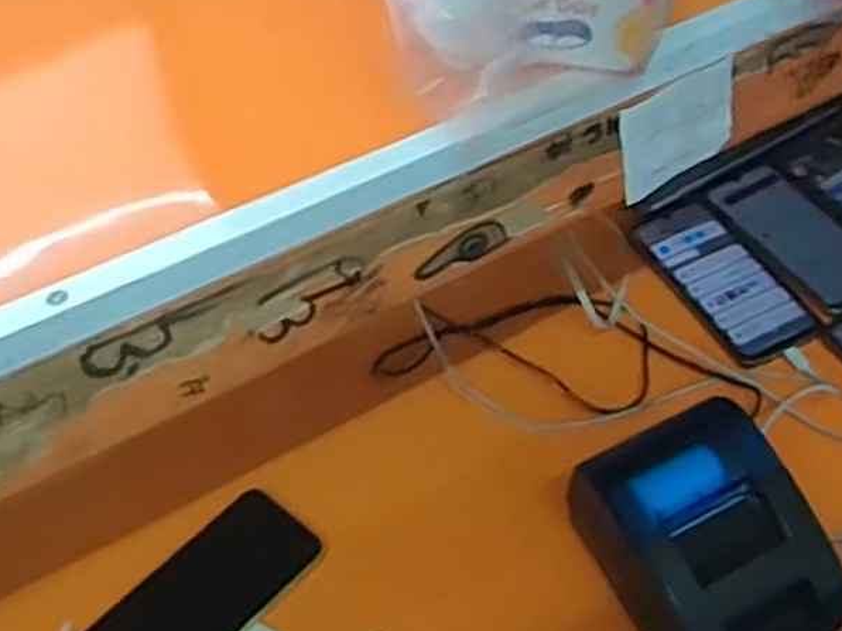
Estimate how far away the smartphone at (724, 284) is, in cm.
79.1
